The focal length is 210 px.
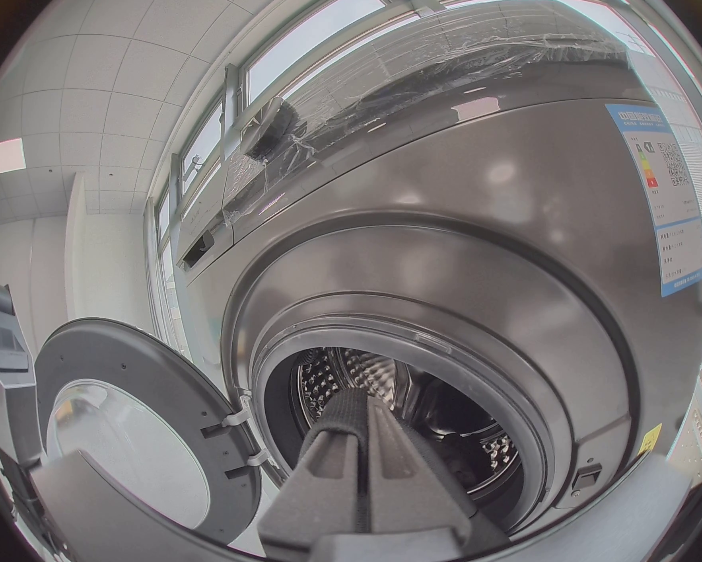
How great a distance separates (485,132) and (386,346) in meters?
0.134

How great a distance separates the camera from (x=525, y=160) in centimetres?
7.2

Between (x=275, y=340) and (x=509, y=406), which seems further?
(x=275, y=340)

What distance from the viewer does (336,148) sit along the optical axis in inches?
4.76

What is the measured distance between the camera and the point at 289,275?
6.65 inches

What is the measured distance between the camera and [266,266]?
179 millimetres

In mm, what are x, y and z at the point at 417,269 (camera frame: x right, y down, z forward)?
(38, -7, 115)

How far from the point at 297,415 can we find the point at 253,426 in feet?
0.225

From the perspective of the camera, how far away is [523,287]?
0.277 ft

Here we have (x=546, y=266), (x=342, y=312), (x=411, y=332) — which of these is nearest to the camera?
(x=546, y=266)

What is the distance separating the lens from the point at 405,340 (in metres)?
0.120

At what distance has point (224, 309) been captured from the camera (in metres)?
0.228

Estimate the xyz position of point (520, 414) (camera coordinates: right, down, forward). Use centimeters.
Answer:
(10.0, 7.8, 8.5)

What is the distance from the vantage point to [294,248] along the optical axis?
159 mm

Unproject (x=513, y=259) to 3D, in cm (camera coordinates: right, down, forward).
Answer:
(8.0, -1.1, 8.5)

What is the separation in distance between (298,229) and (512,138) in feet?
0.471

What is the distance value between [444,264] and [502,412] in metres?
0.097

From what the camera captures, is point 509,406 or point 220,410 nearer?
point 509,406

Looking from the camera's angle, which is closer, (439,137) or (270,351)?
(439,137)

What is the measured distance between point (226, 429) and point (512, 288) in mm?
348

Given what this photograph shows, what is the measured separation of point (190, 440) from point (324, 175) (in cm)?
35.4

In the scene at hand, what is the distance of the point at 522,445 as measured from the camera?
0.082 meters

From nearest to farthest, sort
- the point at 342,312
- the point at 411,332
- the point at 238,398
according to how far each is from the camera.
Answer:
the point at 411,332 < the point at 342,312 < the point at 238,398
